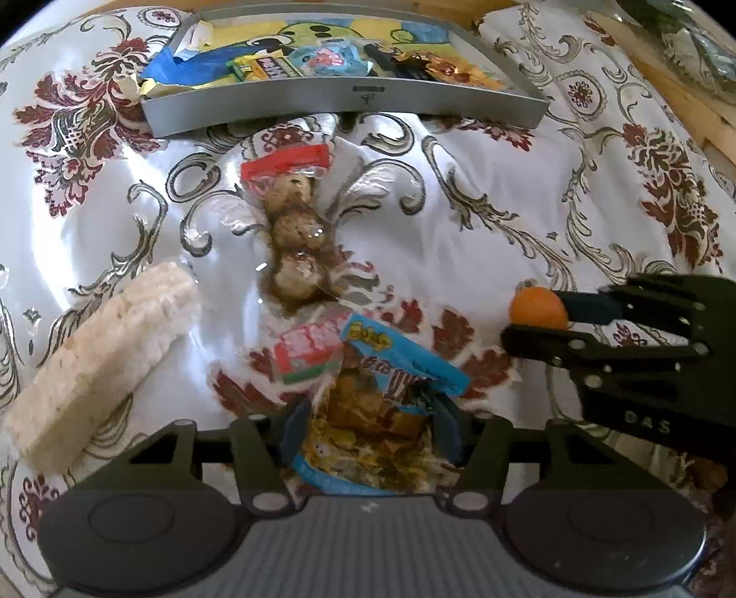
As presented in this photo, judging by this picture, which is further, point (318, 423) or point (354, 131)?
point (354, 131)

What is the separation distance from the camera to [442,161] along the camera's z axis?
0.212 meters

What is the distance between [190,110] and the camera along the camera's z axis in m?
0.181

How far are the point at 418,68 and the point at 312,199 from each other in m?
0.172

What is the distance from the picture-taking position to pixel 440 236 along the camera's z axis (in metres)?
0.226

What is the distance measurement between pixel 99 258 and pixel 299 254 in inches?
5.15

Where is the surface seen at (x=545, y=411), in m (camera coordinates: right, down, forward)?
(0.097, 0.051, 0.168)

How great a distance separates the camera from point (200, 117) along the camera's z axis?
19.0 cm

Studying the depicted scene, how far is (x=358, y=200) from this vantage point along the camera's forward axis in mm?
202

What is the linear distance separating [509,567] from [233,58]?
39.8 centimetres

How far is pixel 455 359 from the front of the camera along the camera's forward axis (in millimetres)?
177

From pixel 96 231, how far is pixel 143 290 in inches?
3.26

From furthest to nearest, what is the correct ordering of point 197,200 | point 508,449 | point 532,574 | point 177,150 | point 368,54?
point 368,54 > point 177,150 > point 197,200 > point 508,449 > point 532,574

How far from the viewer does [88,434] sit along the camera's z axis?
0.112 m

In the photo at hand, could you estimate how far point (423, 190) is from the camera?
208mm

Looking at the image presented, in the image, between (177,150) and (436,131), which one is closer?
(177,150)

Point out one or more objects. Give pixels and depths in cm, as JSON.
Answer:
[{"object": "orange", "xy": [537, 308], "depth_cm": 16.8}, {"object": "grey tray", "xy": [348, 99], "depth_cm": 21.3}]

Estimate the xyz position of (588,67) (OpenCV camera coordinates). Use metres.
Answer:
(0.265, -0.307, 0.263)
